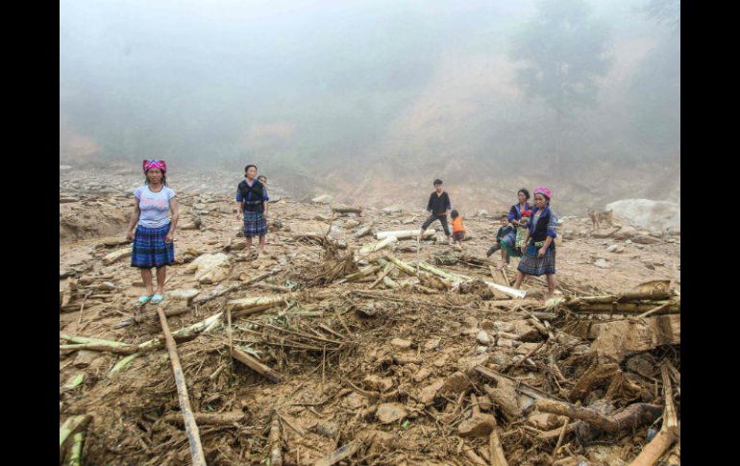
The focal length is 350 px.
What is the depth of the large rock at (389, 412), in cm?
252.9
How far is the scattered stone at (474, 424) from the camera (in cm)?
223.8
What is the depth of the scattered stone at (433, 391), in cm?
264.6
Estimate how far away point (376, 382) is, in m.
2.846
